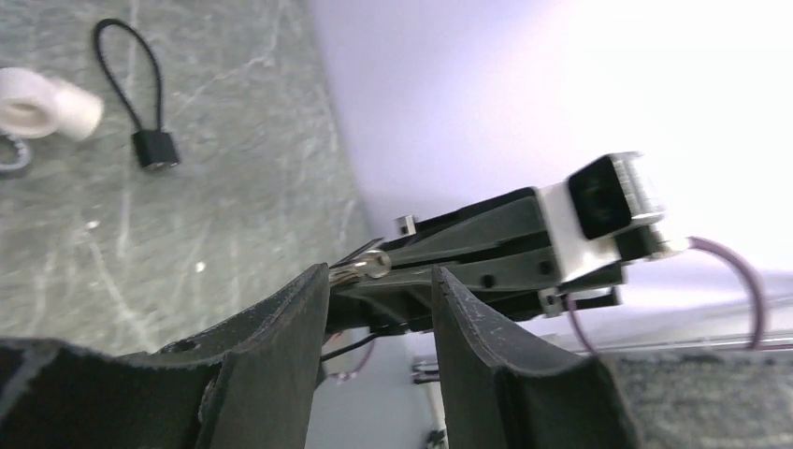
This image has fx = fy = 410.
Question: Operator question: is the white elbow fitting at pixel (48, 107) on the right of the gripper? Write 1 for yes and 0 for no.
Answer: 0

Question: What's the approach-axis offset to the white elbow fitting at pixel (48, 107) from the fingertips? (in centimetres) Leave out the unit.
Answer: 14

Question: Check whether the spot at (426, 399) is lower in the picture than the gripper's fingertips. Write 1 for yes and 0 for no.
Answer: 1

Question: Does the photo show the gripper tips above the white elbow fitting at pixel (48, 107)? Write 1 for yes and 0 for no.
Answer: 0

